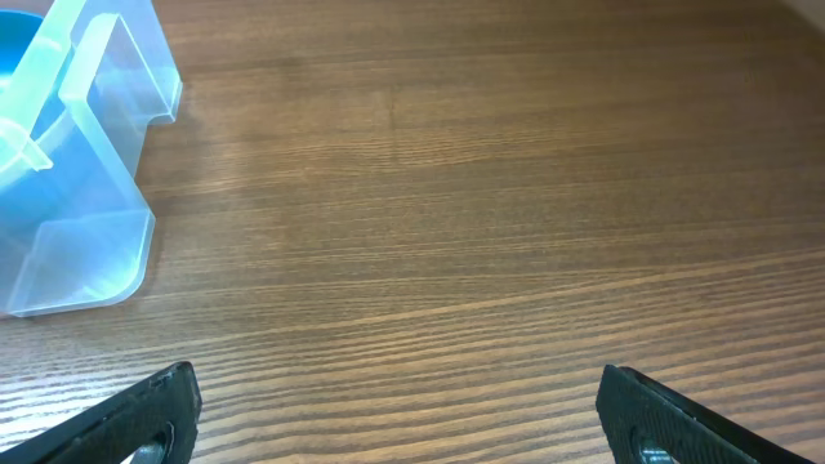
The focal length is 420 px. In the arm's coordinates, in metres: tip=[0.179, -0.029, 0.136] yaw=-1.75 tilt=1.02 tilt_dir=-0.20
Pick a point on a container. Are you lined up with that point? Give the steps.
Container: pixel (90, 79)
Where the gripper would land if lowered vertically: (399, 455)
Error right in the picture ≈ -0.177 m
Error up in the picture ≈ 0.175 m
Picture right, in the arm's axes = (cos(yaw), sin(yaw)) = (cos(-1.75), sin(-1.75)) = (-0.178, -0.984)
Picture up, in the arm's axes = (-sin(yaw), cos(yaw)) = (0.984, -0.178)
Move = error right × picture right + error up × picture up = -0.177 × (-0.178, -0.984) + 0.175 × (0.984, -0.178) = (0.204, 0.143) m
Target = tip + move = (0.179, -0.029) + (0.204, 0.143) = (0.383, 0.114) m
Distance to move = √(0.204² + 0.143²) = 0.249 m
Lined up (within 0.02 m)? 0.249 ≥ 0.02, so no
